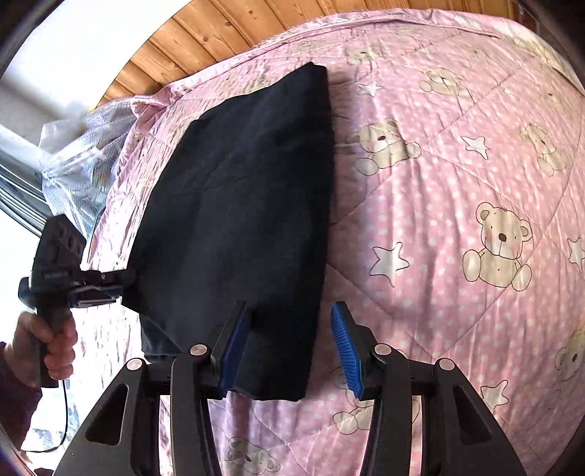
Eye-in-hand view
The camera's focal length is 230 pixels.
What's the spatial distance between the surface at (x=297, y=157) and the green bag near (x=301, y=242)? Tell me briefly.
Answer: I don't see the green bag anywhere in the frame.
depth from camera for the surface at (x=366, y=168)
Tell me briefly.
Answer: Looks like 0.174m.
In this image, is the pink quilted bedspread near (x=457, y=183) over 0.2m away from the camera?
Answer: No
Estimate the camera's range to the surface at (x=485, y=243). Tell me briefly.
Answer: 0.114m or so.
